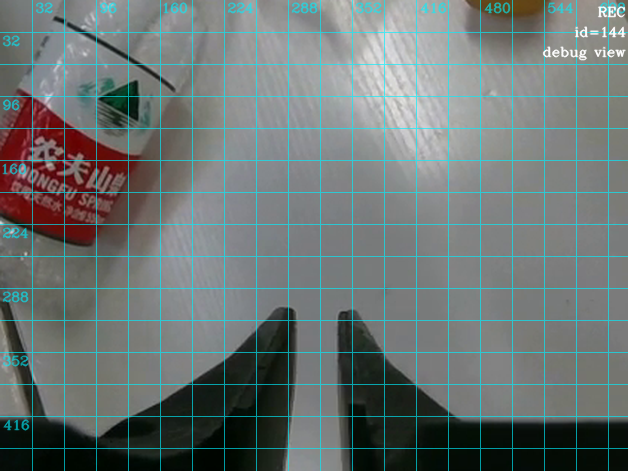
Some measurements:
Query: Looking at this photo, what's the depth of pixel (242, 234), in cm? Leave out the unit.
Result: 30.1
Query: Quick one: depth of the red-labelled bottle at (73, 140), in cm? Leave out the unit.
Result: 26.7
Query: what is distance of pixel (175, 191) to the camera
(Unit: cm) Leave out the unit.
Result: 31.1
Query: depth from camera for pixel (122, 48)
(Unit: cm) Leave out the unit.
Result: 27.1
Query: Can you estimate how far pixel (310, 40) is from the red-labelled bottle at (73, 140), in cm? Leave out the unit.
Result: 12.6
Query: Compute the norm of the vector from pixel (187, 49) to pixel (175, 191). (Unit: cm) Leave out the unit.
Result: 7.2
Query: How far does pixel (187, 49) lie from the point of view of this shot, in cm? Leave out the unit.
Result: 29.9
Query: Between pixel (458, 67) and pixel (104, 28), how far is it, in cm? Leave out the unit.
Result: 16.7
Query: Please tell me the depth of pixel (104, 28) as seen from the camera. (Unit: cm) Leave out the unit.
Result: 27.0
